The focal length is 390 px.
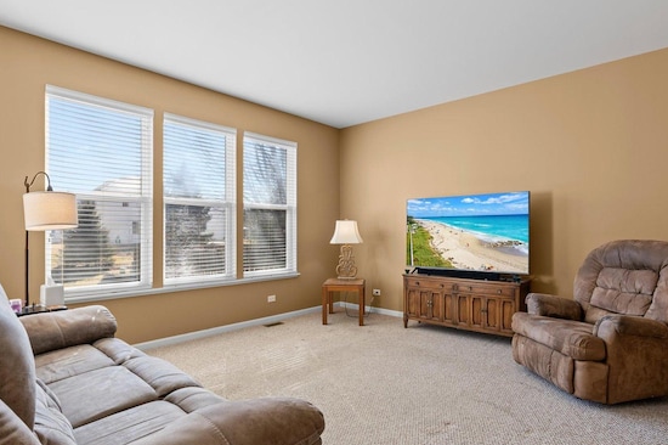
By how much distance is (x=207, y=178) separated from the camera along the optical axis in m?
4.45

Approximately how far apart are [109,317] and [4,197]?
5.10ft

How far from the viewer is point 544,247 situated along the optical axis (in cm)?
416

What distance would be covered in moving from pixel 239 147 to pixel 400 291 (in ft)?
9.37

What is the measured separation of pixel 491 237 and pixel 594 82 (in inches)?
71.0

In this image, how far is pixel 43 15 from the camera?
2.94 meters

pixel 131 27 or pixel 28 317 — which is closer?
pixel 28 317

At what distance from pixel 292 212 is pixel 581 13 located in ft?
12.3

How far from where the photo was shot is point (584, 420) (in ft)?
7.91

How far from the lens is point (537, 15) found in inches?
117

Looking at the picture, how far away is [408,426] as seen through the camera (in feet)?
7.62

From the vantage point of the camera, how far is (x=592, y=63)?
12.6 feet

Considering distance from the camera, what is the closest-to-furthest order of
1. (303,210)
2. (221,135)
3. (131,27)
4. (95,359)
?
(95,359)
(131,27)
(221,135)
(303,210)

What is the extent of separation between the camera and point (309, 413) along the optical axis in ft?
3.83

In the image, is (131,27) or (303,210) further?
(303,210)

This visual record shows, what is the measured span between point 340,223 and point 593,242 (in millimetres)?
2858

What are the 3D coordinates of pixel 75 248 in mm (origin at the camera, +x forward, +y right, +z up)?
(3463, -2341, -240)

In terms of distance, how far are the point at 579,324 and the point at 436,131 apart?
9.41 ft

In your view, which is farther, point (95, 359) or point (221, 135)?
point (221, 135)

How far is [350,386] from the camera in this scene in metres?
2.94

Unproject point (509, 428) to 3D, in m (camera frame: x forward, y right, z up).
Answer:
(2.30, 1.06, -1.25)

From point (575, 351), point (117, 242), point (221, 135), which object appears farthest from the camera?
point (221, 135)

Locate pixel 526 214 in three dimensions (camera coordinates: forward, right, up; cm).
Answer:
(401, 199, 8)
